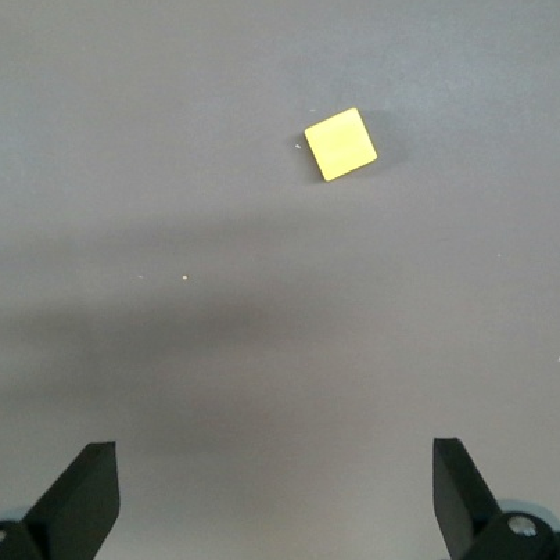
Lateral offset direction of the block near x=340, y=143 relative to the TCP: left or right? Right
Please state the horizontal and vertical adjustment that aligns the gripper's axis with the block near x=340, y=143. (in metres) Right by 0.039 metres, up by 0.120 metres
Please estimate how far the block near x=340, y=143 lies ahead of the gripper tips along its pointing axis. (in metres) 0.316 metres
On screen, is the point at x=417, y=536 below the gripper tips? Yes
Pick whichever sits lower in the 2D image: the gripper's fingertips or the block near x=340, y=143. The gripper's fingertips
